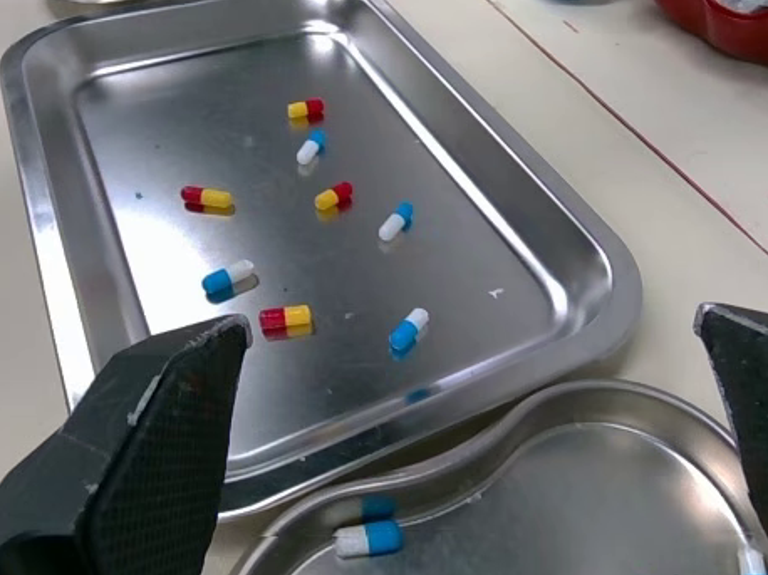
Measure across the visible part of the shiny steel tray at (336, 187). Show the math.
Real size ≈ 20.9 cm
Opposite edges: (51, 314), (497, 116)
Size in the image = √((497 - 51)² + (314 - 116)²) = 488 px
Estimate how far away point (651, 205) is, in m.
0.308
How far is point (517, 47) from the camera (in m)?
0.396
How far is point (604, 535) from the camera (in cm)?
20.4
